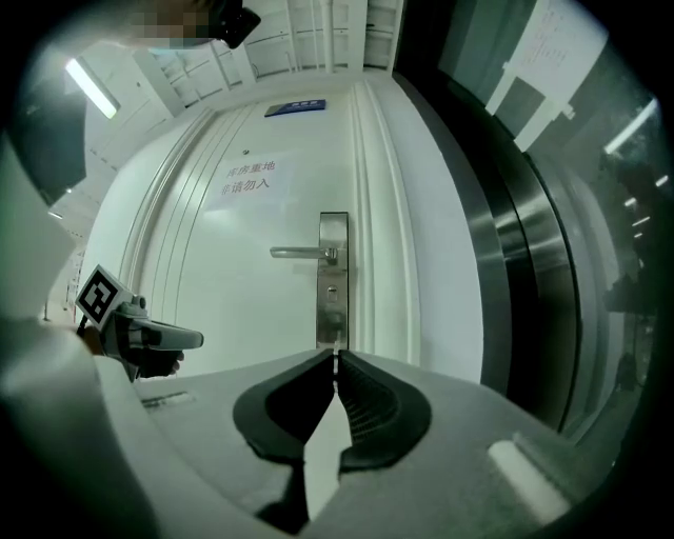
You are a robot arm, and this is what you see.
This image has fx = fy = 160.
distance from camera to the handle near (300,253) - 0.293 m
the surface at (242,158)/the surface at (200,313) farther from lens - the surface at (242,158)
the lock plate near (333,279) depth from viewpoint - 0.338 m
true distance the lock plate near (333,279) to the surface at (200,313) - 0.363 m
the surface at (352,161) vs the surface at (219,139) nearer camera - the surface at (352,161)
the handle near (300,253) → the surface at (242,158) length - 0.499 m
